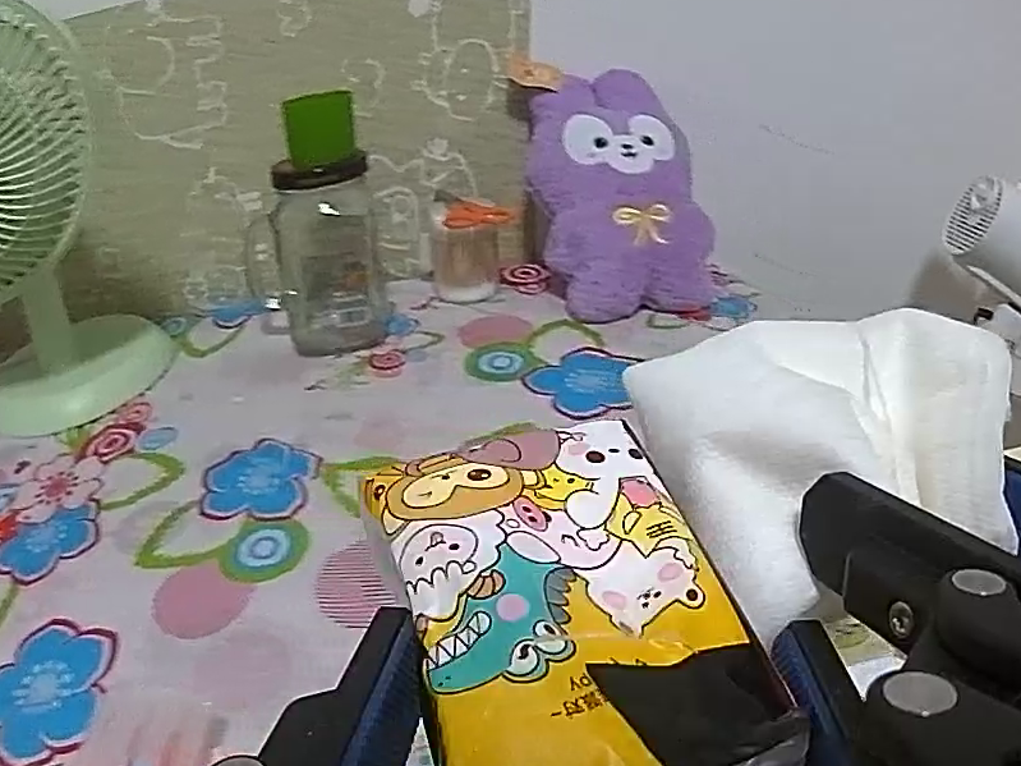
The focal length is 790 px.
A list sorted from nearest to farthest from the camera puts the tissue pack before the purple plush. Is that order wrong or correct? correct
In a camera coordinate system whose z axis points into the scene, would the purple plush sit at a lower z than the tissue pack? no
If a label said the purple plush is longer than the tissue pack, would the label be inaccurate? no
If held right in front of the wrist camera, which would block more of the view, the tissue pack or the purple plush? the purple plush
